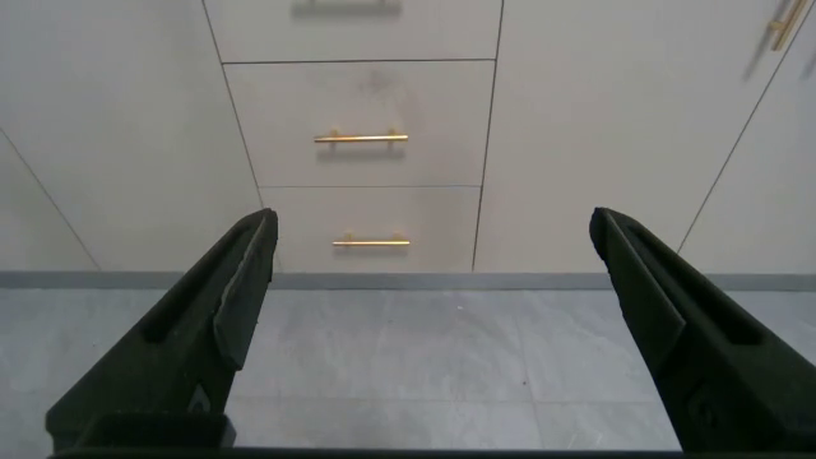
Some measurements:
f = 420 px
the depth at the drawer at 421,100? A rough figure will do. ~69 centimeters.
